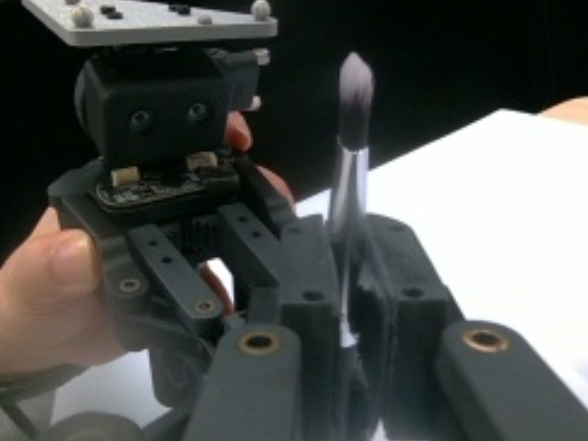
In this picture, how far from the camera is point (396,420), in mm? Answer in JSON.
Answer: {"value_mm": 81}
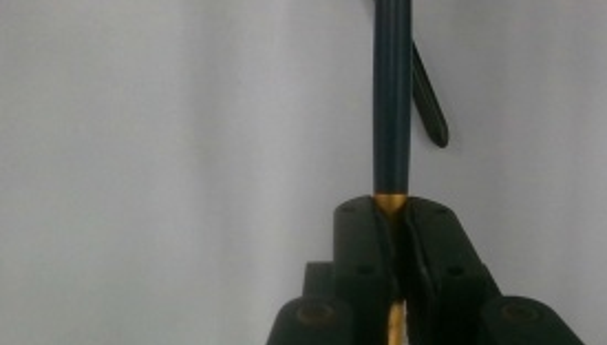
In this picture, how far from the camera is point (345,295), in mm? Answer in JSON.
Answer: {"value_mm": 72}
